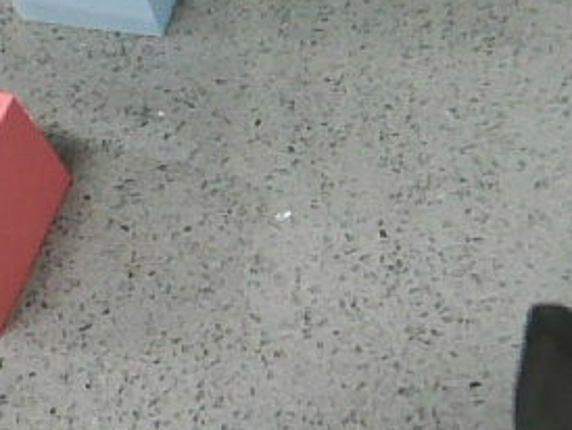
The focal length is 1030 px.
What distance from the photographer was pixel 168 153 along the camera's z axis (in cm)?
36.4

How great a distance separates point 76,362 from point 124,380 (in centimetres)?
1.8

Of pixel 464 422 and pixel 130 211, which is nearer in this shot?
pixel 464 422

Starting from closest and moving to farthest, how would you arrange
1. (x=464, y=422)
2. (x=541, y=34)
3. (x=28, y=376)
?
(x=464, y=422)
(x=28, y=376)
(x=541, y=34)

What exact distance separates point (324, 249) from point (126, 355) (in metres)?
0.073

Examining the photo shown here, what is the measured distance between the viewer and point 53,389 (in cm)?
33.4

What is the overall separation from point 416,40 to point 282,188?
0.074 m

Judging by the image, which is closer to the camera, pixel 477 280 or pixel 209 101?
pixel 477 280

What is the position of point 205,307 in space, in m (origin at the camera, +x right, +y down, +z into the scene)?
(-0.026, 0.030, 0.339)

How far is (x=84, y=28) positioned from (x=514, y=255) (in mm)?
181

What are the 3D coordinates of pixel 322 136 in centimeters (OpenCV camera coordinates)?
(1.3, -2.7, 35.9)

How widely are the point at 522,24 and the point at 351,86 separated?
0.064 m

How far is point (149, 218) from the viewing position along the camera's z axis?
1.163ft

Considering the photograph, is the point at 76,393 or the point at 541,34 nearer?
the point at 76,393

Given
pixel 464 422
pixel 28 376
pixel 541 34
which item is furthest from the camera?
pixel 541 34

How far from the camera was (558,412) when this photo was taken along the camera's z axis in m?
0.108

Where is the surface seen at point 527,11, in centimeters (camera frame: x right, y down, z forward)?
(8.6, -7.3, 36.9)

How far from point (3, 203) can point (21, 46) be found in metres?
0.094

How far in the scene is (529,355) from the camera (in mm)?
116

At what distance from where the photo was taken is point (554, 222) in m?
0.337

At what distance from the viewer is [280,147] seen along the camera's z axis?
0.359 meters

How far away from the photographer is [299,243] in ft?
1.129

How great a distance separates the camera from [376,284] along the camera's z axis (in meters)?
0.335
